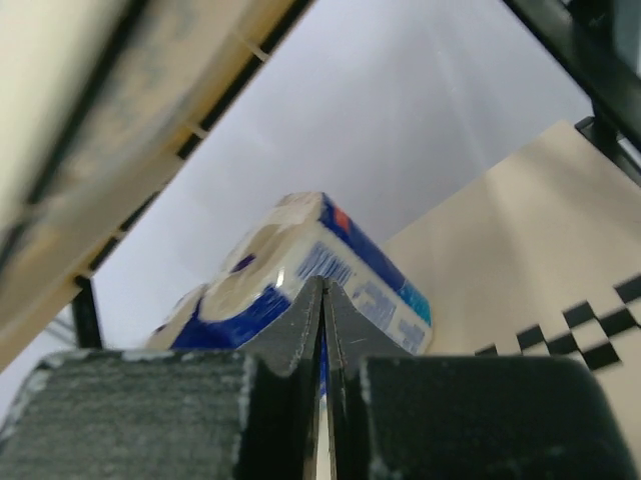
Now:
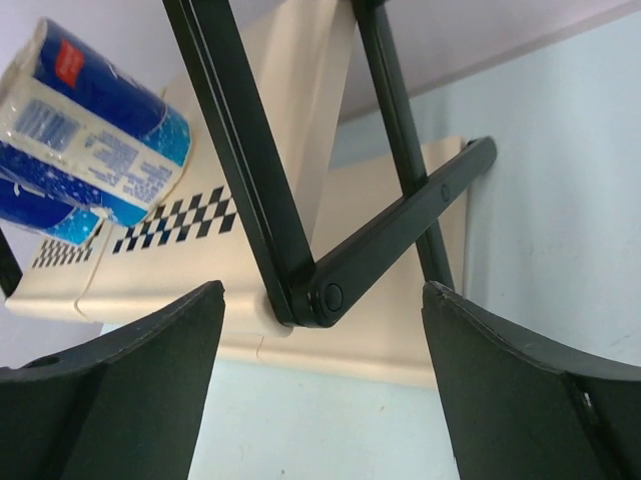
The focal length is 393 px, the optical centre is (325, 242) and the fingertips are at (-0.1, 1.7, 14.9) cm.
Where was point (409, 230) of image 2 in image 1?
out of view
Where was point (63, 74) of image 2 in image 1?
[339, 222]
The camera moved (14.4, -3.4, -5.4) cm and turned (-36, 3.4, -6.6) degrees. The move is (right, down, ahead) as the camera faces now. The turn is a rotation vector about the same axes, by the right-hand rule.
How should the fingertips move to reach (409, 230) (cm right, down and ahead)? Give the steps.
Same point in image 1: out of view, so can't triangulate
Estimated depth ≈ 21.1 cm
Right of the camera = (x − centre x) × depth ÷ focal length = (409 − 325) × 21.1 ÷ 393 = 4.5 cm
Down from the camera = (y − centre y) × depth ÷ focal length = (230 − 242) × 21.1 ÷ 393 = -0.6 cm
From the fingertips = (right, down, depth) − fingertips = (4.5, -0.6, 21.1) − (-0.1, 1.7, 14.9) = (4.6, -2.3, 6.2) cm
Between the fingers? no
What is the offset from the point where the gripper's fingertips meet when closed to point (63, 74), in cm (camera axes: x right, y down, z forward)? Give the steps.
Same point in image 1: (339, 222)
Lens distortion: small
Without the rotation = (339, 222) rotated by (36, -3.4, 6.6) degrees = (336, -73)
Disparity in x = 336 − 63 = 273 px
Pixels from centre = 336 − 325 = 11 px
Depth = (focal length × move right − pixels from centre × move ahead) ÷ disparity = (393 × 14.4 − 11 × (-5.4)) ÷ 273 = (5659.2 − (-59.4)) ÷ 273 = 5718.6 ÷ 273 = 20.9 cm
Right of the camera ≈ -14.1 cm
Down from the camera ≈ -9.1 cm
From the fingertips = (right, down, depth) − fingertips = (-14.1, -9.1, 20.9) − (-0.1, 1.7, 14.9) = (-14.0, -10.8, 6.0) cm
Between the fingers? no
